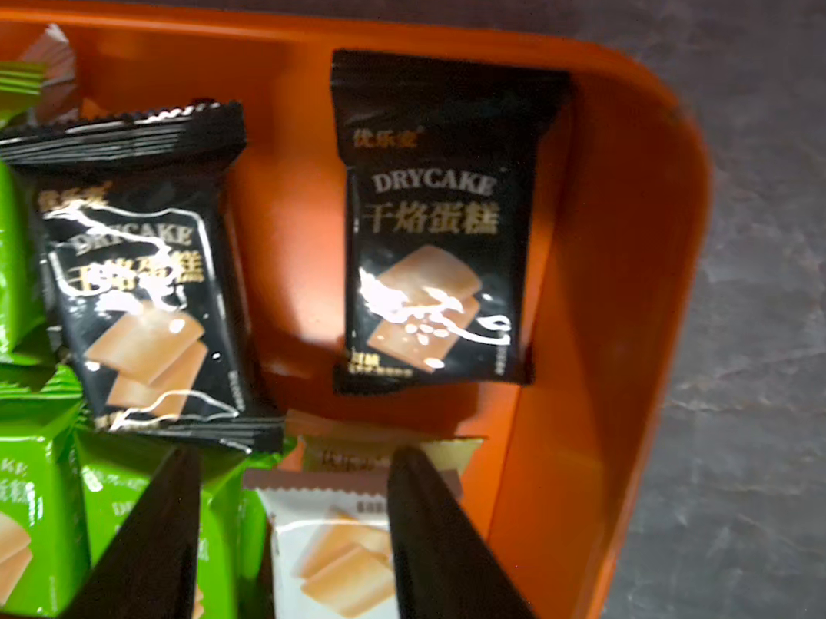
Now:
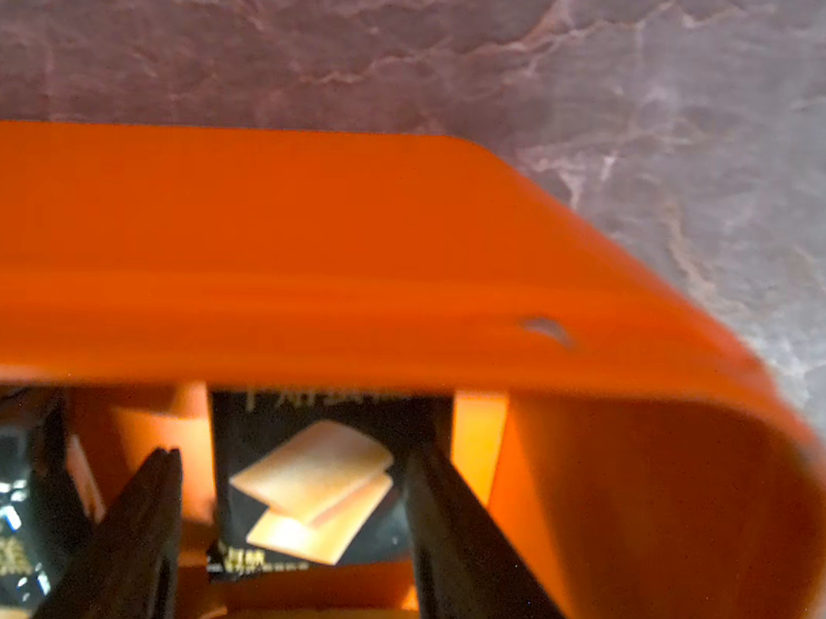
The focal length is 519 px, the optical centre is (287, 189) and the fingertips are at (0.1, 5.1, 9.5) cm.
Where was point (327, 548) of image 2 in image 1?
[427, 357]
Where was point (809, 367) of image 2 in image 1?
[823, 259]
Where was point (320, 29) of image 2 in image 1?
out of view
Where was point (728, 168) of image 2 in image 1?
[737, 72]
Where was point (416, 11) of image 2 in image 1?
out of view
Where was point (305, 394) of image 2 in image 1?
[416, 223]
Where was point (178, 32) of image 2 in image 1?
out of view
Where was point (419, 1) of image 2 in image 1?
out of view
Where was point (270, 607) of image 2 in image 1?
[370, 424]
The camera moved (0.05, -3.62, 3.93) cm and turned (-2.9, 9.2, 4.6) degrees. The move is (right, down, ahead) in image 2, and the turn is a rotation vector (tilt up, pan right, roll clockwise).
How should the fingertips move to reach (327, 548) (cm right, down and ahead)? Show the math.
Match in image 1: (427, 357)
Lens distortion: small
Corrected for the turn = (427, 357) rotated by (2.9, -9.2, -4.6) degrees = (351, 316)
Parallax in y = 316 - 548 = -232 px
Pixels from centre = 316 - 189 = 127 px
Depth = (focal length · move down - pixels from centre · move ahead) / parallax = (519 · (-3.62) - 127 · 3.93) / (-232) = (-1878.78 - 499.11) / (-232) = -2377.89 / (-232) = 10.2 cm
Right of the camera ≈ 0.8 cm
Down from the camera ≈ 6.6 cm
From the fingertips = (right, down, depth) - fingertips = (0.8, 6.6, 10.2) - (0.1, 5.1, 9.5) = (0.7, 1.5, 0.7) cm
Between the fingers? maybe
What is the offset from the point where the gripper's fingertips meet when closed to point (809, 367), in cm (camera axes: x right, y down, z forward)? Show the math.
Match in image 1: (823, 259)
Lens distortion: small
Corrected for the turn = (823, 259) rotated by (2.9, -9.2, -4.6) degrees = (675, 191)
Parallax in y = 191 - 367 = -176 px
Pixels from centre = 191 - 189 = 2 px
Depth = (focal length · move down - pixels from centre · move ahead) / parallax = (519 · (-3.62) - 2 · 3.93) / (-176) = (-1878.78 - 7.86) / (-176) = -1886.64 / (-176) = 10.7 cm
Right of the camera ≈ 10.8 cm
Down from the camera ≈ 3.5 cm
From the fingertips = (right, down, depth) - fingertips = (10.8, 3.5, 10.7) - (0.1, 5.1, 9.5) = (10.7, -1.6, 1.2) cm
Between the fingers? no
